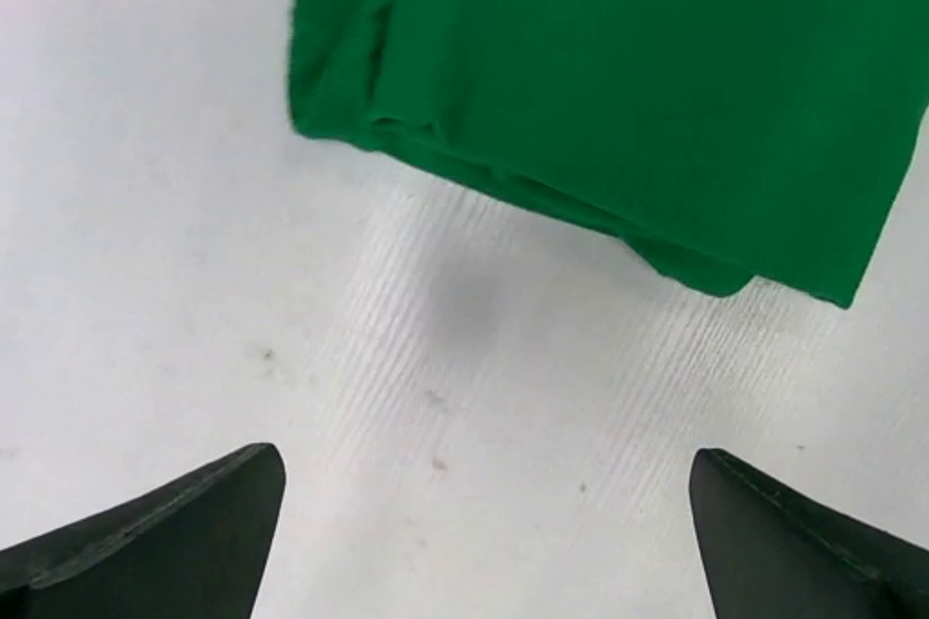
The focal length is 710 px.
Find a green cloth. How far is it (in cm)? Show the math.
Pixel: (706, 97)
Edge pixels: (293, 119), (920, 119)
Size in the image = 920 - 293 = 627 px
Real size ≈ 22.6 cm
Distance from the camera = focal length × real size / size in the image = 710 × 22.6 / 627 = 25.6 cm
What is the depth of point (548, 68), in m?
0.25
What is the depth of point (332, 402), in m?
0.30
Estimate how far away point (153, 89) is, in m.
0.27
